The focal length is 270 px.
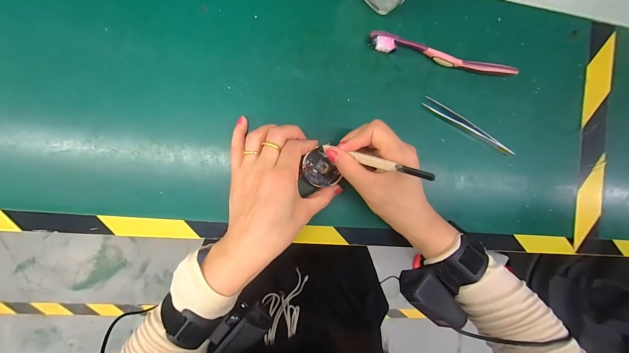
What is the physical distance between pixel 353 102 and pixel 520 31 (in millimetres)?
230

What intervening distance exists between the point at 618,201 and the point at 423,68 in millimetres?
332

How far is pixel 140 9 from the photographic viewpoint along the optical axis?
25.6 centimetres

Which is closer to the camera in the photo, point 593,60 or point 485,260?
point 485,260

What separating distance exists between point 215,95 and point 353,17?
17.0cm

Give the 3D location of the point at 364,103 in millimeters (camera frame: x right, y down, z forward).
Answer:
(55, -79, 291)

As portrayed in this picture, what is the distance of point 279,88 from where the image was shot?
11.04 inches

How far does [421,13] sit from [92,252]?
1162 millimetres

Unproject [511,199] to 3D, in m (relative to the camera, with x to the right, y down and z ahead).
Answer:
(0.240, 0.028, 0.326)

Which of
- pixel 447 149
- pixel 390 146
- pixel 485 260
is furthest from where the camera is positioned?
pixel 447 149

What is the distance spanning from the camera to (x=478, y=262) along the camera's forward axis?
0.820 feet

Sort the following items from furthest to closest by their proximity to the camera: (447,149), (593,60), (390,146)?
1. (593,60)
2. (447,149)
3. (390,146)

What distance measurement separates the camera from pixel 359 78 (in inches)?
11.49

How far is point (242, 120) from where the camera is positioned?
266mm

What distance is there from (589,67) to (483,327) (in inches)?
14.05

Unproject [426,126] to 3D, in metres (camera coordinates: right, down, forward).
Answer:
(0.129, -0.058, 0.307)

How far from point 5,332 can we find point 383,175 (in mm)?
1337

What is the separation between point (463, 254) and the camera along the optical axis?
0.250 metres

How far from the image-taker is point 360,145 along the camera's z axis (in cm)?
24.5

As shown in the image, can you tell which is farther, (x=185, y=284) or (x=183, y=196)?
(x=183, y=196)

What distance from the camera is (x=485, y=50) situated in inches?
12.58

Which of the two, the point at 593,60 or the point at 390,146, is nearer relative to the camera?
the point at 390,146

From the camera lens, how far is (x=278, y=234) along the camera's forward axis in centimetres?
22.9
